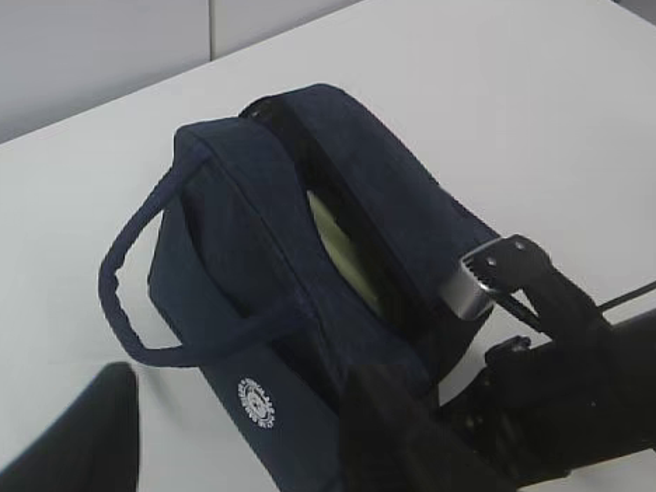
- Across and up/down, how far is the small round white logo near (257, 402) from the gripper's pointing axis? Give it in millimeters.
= right by 15, down by 185
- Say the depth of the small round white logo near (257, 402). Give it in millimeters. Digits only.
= 435
